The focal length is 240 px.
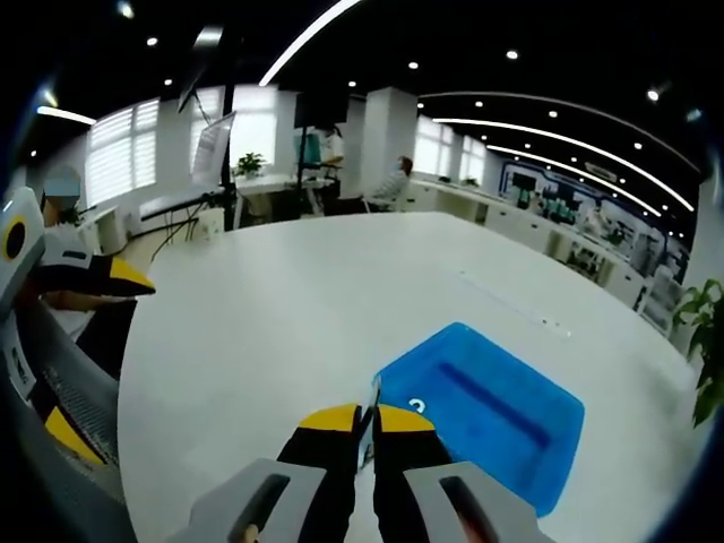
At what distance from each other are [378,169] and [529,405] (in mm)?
4257

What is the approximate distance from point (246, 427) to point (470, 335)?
0.222 meters

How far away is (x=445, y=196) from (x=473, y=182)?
2.517 meters

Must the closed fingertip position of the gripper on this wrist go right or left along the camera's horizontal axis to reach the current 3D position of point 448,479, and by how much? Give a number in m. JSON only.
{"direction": "right", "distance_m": 0.019}

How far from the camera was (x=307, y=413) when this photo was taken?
18.2 centimetres

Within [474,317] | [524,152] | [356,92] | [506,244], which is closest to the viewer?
[474,317]

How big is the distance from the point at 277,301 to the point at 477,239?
2.184ft

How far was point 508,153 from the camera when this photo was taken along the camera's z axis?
4.829 metres

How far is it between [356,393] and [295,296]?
7.03 inches

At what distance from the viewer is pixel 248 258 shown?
0.434 metres

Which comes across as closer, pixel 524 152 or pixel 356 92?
pixel 356 92

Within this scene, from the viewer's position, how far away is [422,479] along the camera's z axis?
0.156ft

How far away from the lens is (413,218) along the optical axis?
0.843 m

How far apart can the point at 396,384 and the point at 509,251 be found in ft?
2.221

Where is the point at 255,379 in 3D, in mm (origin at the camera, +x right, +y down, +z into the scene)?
(-107, 88, 204)

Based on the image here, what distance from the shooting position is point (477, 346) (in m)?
0.211

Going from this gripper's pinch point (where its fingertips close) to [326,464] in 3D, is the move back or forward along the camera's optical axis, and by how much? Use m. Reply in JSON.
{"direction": "back", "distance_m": 0.070}

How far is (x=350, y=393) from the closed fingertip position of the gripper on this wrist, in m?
0.090

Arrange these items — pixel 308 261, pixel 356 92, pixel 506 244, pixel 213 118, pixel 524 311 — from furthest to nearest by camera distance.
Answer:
pixel 356 92 → pixel 213 118 → pixel 506 244 → pixel 308 261 → pixel 524 311

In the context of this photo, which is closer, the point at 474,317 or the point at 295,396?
the point at 295,396

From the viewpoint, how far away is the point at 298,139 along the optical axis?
1.561 meters

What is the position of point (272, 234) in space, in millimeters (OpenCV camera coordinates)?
(-237, -139, 568)

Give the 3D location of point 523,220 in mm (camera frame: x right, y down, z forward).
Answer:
(1649, -720, 2026)

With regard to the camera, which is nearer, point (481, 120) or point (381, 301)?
point (381, 301)

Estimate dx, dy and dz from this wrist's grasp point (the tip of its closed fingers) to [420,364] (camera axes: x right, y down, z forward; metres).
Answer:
(0.046, 0.007, 0.079)

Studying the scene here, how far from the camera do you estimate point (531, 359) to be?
255mm

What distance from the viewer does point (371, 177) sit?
13.071ft
